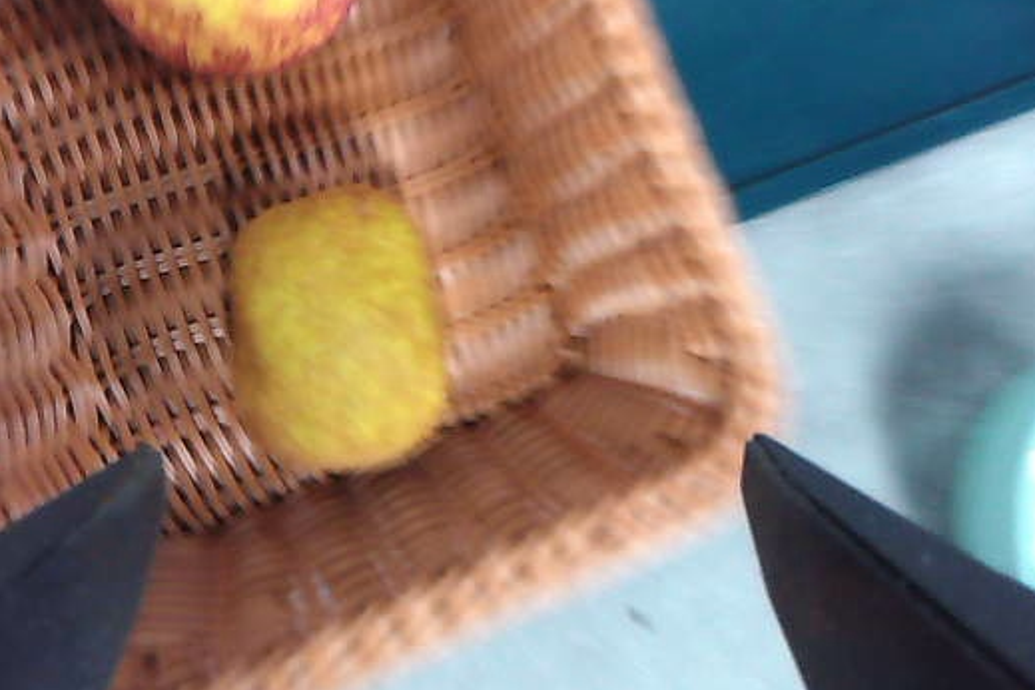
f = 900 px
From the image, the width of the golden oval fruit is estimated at 5.0 cm.
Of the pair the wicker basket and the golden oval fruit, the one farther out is the wicker basket.
